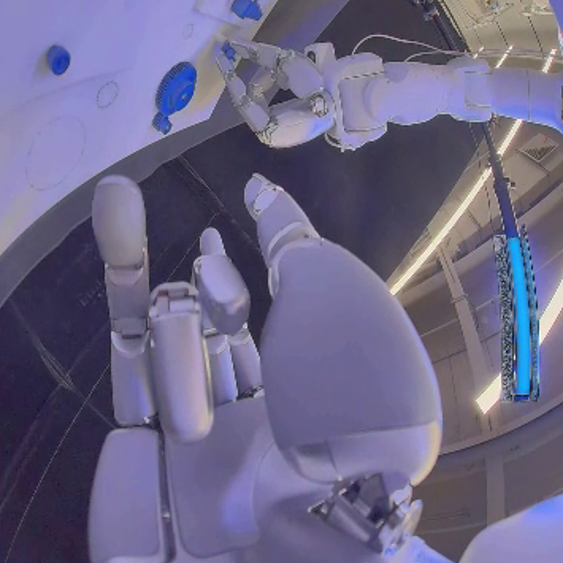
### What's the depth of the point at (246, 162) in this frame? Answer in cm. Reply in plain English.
I'd say 86.8 cm.

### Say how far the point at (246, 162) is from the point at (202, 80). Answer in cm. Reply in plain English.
It's about 64.8 cm.

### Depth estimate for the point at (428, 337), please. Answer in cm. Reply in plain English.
Maybe 231.2 cm.

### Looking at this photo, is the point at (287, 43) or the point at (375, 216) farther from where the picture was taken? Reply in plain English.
The point at (375, 216), I'd say.

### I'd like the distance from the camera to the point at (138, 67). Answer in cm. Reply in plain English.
It's about 13.4 cm away.

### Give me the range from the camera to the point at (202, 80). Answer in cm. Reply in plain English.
The depth is 24.6 cm.

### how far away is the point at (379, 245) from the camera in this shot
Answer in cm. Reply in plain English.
106.3 cm.

